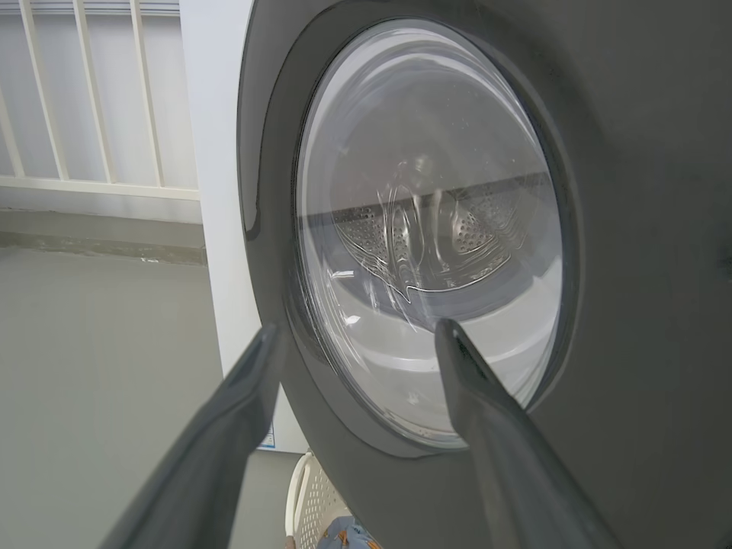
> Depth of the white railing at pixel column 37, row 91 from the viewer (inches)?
It's 45.5 in away.
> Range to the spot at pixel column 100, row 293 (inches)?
It's about 41.9 in away.
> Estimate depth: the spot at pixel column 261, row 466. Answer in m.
Looks like 0.625 m.
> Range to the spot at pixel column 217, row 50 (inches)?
Roughly 14.8 in from the viewpoint.
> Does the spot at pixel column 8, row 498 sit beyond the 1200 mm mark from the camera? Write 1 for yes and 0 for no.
0
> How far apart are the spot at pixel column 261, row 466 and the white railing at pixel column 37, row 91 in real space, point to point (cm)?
Just about 135.6 cm.
